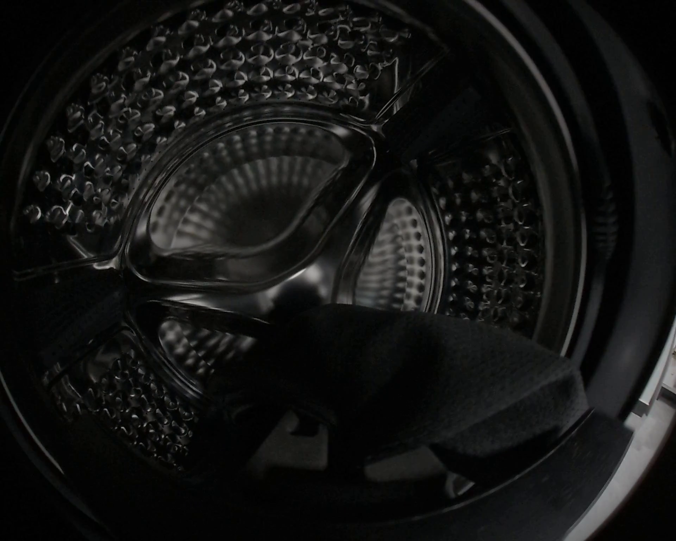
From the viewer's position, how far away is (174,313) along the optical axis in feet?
0.61
